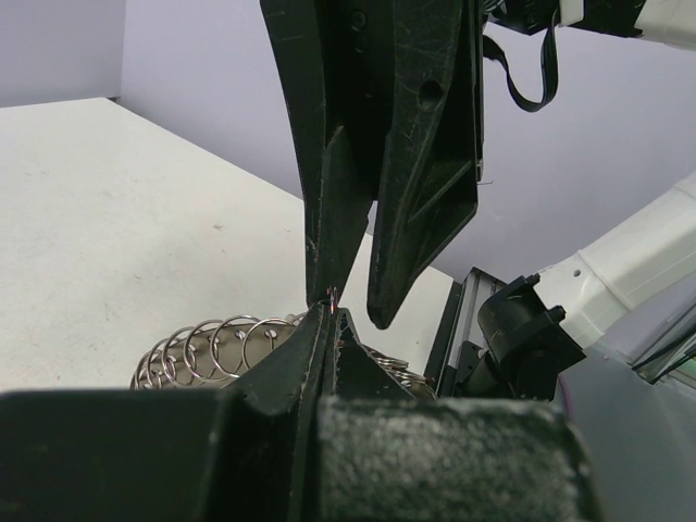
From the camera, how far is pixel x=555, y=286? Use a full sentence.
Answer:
The distance between the lens and pixel x=555, y=286 is 37.2 centimetres.
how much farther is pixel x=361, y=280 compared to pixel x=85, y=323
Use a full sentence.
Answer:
Pixel x=361, y=280 sits deeper in the scene than pixel x=85, y=323, by 20.5 centimetres.
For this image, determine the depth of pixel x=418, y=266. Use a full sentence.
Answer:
Seen from the camera, pixel x=418, y=266 lies at a depth of 17.0 centimetres.
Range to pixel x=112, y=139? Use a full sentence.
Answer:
Pixel x=112, y=139 sits 65.5 centimetres from the camera.
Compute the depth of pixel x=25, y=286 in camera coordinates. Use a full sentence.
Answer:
Relative to the camera, pixel x=25, y=286 sits at a depth of 38.6 centimetres.
